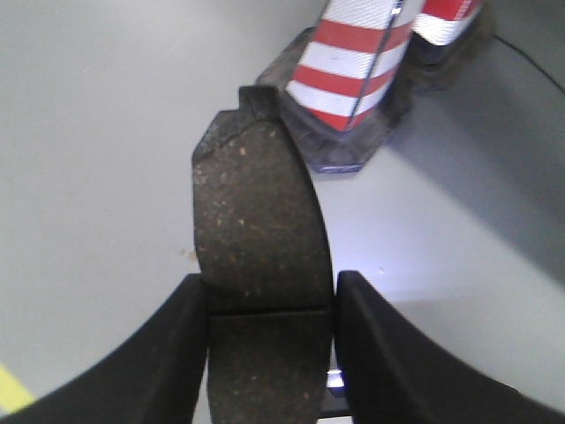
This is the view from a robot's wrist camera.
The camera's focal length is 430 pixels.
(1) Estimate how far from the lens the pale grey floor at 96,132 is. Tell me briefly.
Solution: About 111.2 cm.
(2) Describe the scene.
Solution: A dark, curved object fills the middle of the view, with two dark finger-like parts at the bottom edge. Behind it is a pale grey floor with red and white striped posts on dark bases near the top. A bit of yellow stripe shows at the lower left.
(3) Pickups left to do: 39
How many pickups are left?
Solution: There are 39 pickups left to do.
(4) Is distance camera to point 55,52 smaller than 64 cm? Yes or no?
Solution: No
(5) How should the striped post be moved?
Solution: Hold it firmly and keep it upright, supporting its base so it doesn't tip.
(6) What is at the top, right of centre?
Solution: It looks like a red and white striped post on a dark, angular base.
